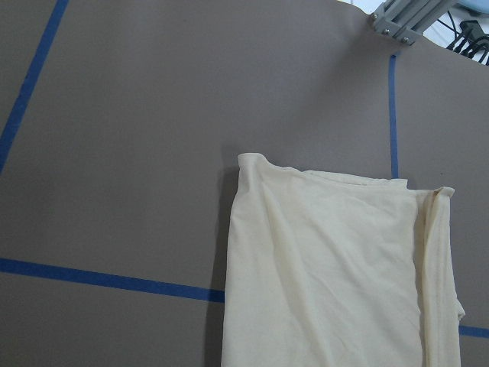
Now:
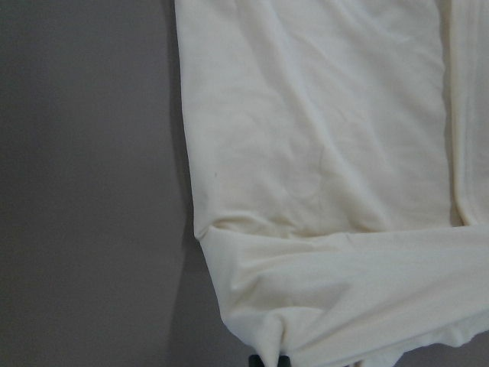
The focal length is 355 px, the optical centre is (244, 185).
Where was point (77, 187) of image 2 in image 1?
out of view
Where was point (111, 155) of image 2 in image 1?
out of view
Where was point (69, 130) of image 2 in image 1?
out of view
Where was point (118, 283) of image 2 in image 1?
out of view
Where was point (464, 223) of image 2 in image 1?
out of view
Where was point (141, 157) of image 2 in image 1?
out of view
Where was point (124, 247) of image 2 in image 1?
out of view
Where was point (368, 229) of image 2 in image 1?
out of view
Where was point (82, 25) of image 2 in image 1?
out of view
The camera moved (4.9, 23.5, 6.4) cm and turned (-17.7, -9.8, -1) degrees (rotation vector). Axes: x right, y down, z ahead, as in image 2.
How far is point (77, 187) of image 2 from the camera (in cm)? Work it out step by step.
In image 1: out of view, so can't triangulate
Estimated depth ≈ 24.7 cm
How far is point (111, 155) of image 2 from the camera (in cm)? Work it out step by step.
In image 1: out of view, so can't triangulate
Estimated depth ≈ 25.1 cm
